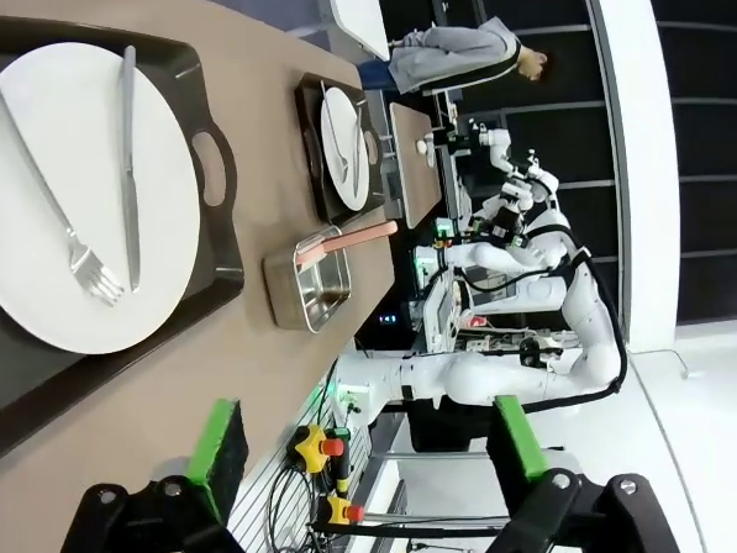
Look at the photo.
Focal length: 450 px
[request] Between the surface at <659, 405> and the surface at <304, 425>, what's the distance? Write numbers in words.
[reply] three hundred fifty-six centimetres
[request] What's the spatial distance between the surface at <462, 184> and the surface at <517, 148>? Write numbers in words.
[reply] seventy-one centimetres
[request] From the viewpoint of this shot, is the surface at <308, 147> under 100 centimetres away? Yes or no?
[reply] yes
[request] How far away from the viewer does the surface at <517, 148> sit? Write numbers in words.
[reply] four hundred thirty-eight centimetres
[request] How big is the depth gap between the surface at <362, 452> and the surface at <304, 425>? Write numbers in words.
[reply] thirty-one centimetres
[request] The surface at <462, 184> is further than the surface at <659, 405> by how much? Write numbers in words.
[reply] one hundred thirty-one centimetres
